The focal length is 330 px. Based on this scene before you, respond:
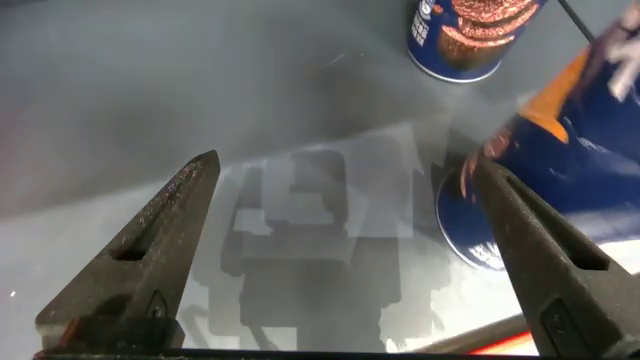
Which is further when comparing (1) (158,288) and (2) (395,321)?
(2) (395,321)

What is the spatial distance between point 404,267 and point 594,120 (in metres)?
0.11

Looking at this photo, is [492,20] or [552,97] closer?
[552,97]

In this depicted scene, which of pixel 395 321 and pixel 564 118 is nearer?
pixel 564 118

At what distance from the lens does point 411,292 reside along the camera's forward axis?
0.547ft

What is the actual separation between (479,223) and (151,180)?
6.66 inches

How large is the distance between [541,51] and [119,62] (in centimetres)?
28.6

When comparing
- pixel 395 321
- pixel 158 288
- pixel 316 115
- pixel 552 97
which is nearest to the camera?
pixel 158 288

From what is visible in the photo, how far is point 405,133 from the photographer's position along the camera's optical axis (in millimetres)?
201

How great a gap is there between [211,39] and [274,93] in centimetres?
6.2

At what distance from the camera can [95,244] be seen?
167mm

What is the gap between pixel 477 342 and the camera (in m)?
0.16

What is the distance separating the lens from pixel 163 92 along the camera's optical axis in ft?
0.66

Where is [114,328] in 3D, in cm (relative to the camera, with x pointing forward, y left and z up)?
(6.4, 4.1, -2.9)

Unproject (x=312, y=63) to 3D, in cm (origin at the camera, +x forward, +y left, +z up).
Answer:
(21.6, 0.5, 8.0)

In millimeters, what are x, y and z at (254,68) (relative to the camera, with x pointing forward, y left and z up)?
(212, 42, 75)

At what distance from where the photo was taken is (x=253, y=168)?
18.7 centimetres

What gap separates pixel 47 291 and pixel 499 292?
227 mm

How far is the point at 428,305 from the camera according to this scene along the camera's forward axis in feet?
0.54

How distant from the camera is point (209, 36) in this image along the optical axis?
0.22 m

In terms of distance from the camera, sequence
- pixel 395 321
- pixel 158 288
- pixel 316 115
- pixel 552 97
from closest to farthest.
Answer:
pixel 158 288 < pixel 552 97 < pixel 395 321 < pixel 316 115

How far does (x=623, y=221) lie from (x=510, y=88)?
5.88 inches

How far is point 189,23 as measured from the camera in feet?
0.73
